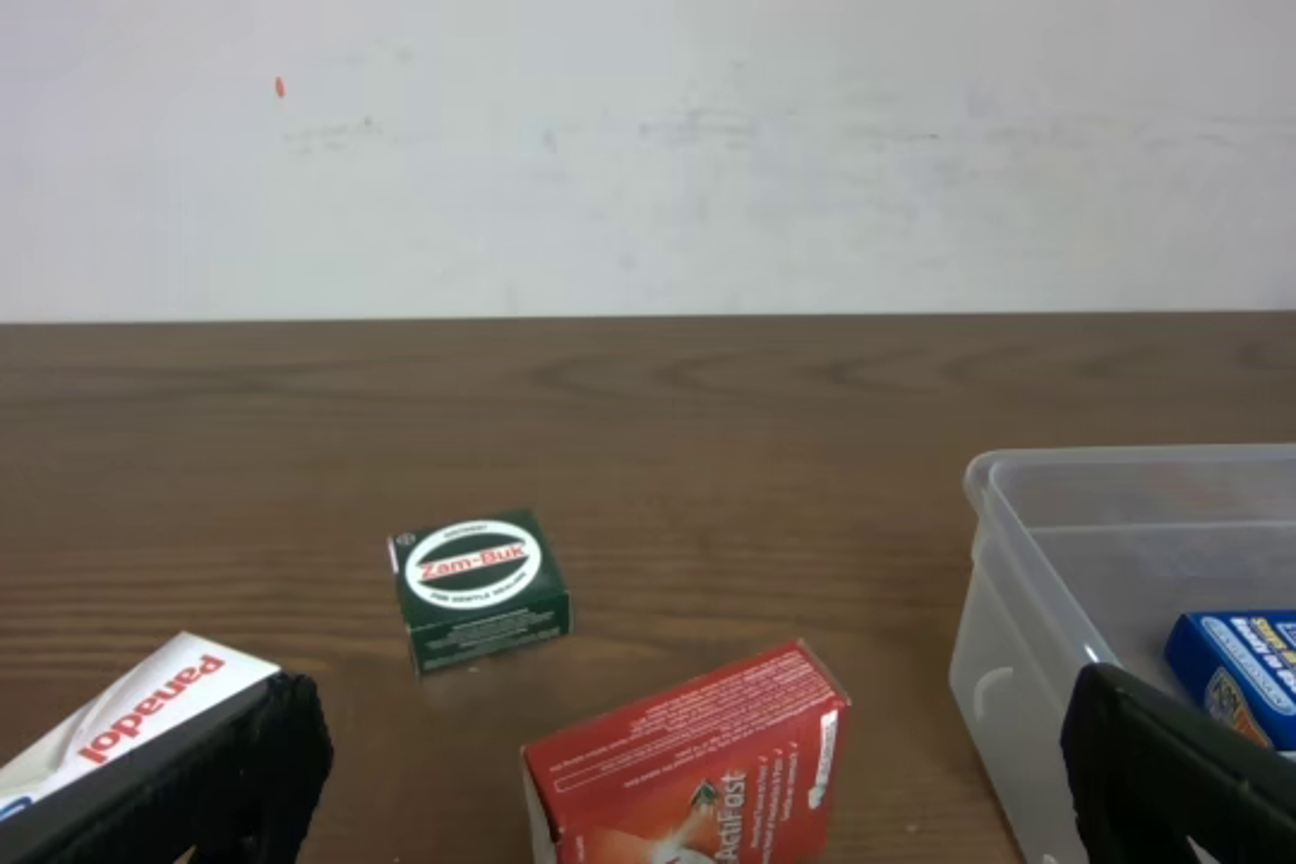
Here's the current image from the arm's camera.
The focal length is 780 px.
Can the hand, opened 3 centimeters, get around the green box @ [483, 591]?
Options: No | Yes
No
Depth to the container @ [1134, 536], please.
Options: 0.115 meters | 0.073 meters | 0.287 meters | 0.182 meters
0.287 meters
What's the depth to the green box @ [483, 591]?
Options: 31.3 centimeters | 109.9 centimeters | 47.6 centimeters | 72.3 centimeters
31.3 centimeters
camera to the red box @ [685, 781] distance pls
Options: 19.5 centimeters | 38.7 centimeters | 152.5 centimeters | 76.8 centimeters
19.5 centimeters
